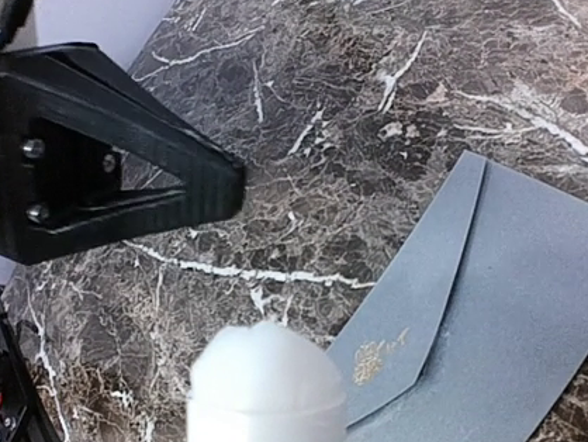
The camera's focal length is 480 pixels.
Q: How far from the camera would you say the point at (4, 393) is?
1: 622 mm
2: 437 mm
A: 2: 437 mm
Q: If you measured from the camera, would the point at (391, 316) or the point at (23, 289) be closer?
1: the point at (391, 316)
2: the point at (23, 289)
A: 1: the point at (391, 316)
Q: From where the camera stands, is the point at (414, 272) or the point at (151, 328) closer?
1: the point at (414, 272)
2: the point at (151, 328)
A: 1: the point at (414, 272)
Q: Any idea how far the point at (391, 316) is from the point at (414, 272)?
1: 13 mm
2: 24 mm
A: 2: 24 mm
Q: Determine whether the point at (374, 418) is positioned at a distance of less than 320 mm from the camera.
1: No
2: Yes
A: 2: Yes
Q: what depth is the point at (552, 301) at
1: 280 mm
2: 184 mm
3: 121 mm
A: 2: 184 mm
